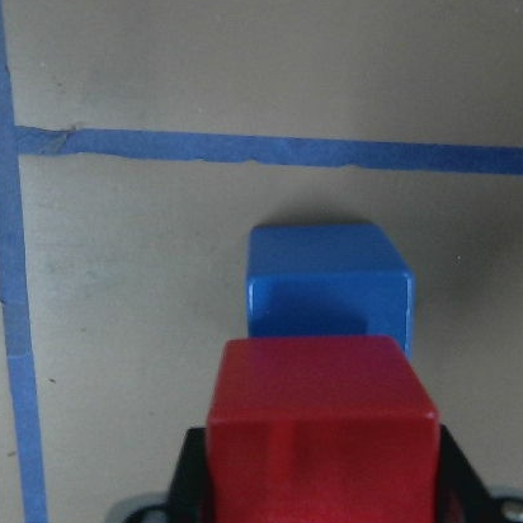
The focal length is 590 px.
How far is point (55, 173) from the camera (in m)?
0.207
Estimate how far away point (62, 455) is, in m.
0.244
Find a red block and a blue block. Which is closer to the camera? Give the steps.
Red block: at (324, 423), depth ≈ 12.9 cm
Blue block: at (335, 279), depth ≈ 17.1 cm
Compare the depths: 12.9 < 17.1
Closer: red block
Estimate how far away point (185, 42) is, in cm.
19.4
